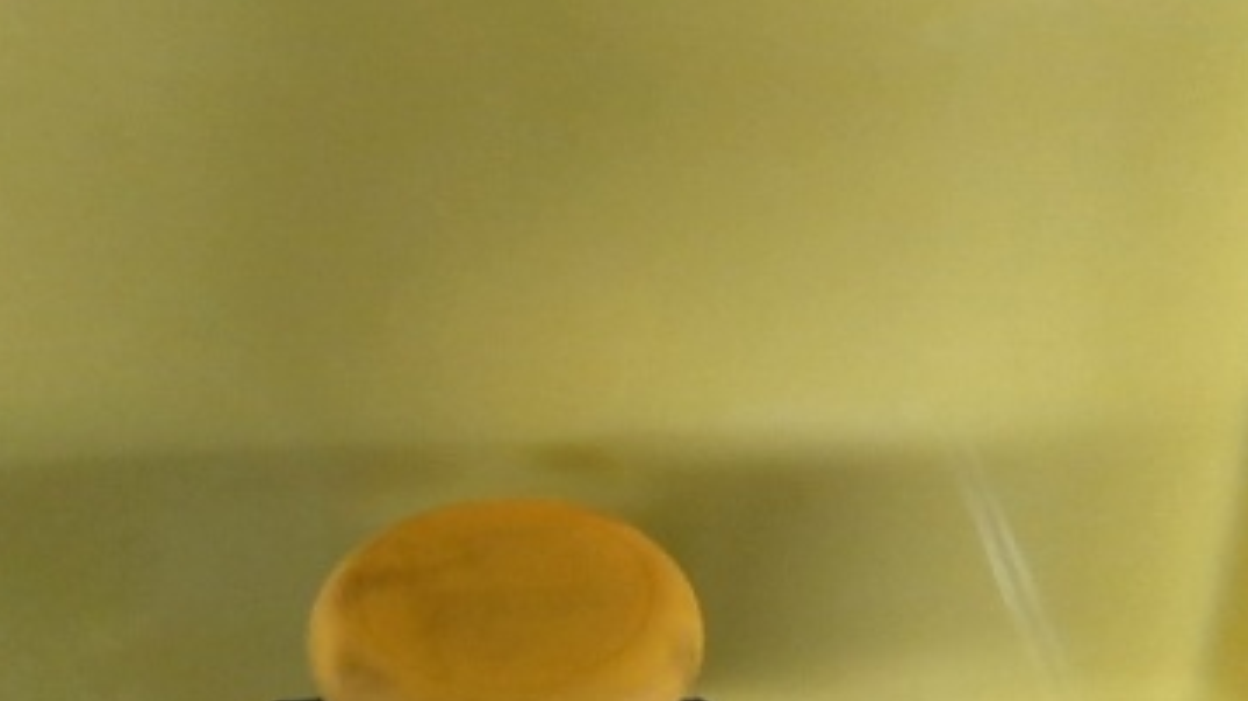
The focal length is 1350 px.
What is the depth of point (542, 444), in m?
0.163
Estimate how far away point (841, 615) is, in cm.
17.5
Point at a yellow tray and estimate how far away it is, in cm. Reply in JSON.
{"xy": [904, 22], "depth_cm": 14.1}
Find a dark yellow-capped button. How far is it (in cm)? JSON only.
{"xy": [503, 639], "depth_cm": 13.1}
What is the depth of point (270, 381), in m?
0.159
